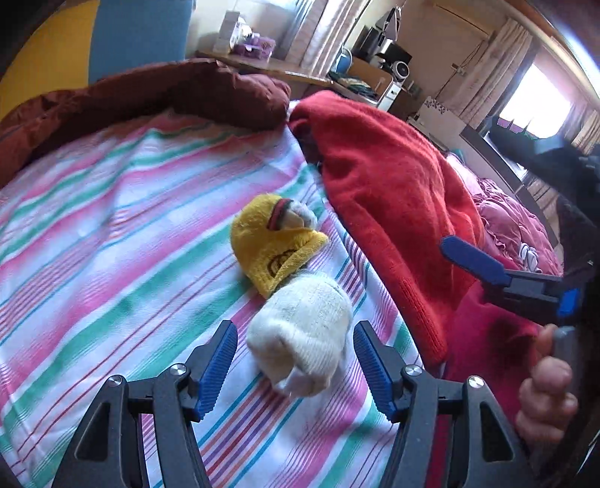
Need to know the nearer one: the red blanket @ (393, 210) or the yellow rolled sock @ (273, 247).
the yellow rolled sock

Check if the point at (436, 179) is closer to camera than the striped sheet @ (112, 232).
nope

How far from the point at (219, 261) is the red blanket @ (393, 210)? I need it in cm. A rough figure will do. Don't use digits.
nineteen centimetres

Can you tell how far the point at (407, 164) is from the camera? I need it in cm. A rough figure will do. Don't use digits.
twenty-five centimetres

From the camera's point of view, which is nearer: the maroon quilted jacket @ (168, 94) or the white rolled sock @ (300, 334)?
the white rolled sock

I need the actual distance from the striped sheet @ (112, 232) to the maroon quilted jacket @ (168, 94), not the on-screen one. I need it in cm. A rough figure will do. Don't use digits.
twenty-five centimetres

